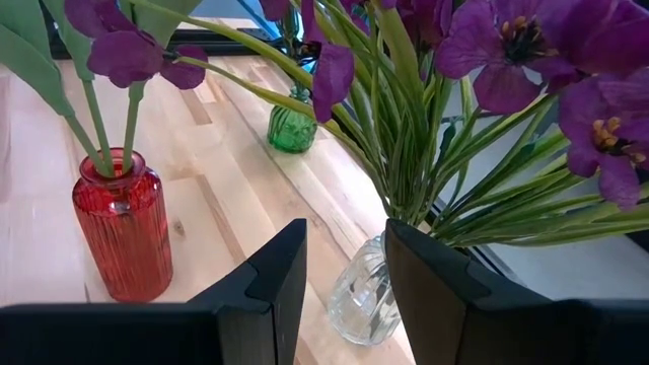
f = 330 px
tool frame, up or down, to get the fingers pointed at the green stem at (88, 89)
In the end effector's frame, pointing straight at the green stem at (88, 89) requires the gripper to move up.
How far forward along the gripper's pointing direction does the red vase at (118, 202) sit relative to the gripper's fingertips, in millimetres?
Looks like 93 mm.
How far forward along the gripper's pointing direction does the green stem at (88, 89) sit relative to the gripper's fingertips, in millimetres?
Looks like 91 mm.
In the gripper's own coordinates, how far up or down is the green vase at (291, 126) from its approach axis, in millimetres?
The gripper's vertical error to the green vase at (291, 126), expressed in its own frame, is 32 mm down.
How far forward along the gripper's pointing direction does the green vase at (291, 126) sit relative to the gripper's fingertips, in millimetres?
Looks like 338 mm.
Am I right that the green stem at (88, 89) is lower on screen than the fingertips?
No.
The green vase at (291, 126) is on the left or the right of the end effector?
Confirmed: left.
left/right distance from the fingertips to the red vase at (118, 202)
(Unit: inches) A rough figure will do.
Roughly 6 in left for the red vase at (118, 202).
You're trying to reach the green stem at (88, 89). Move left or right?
Left, no doubt.
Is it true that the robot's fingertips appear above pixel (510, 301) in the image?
Yes.
